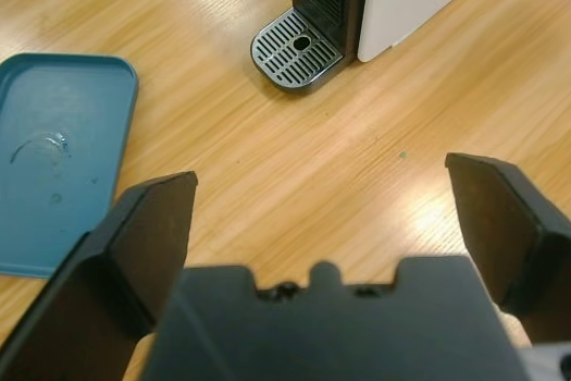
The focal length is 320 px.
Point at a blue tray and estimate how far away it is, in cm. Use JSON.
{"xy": [47, 142], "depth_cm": 34.3}
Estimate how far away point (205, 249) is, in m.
0.317
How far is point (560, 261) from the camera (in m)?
0.069
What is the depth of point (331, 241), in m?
0.318
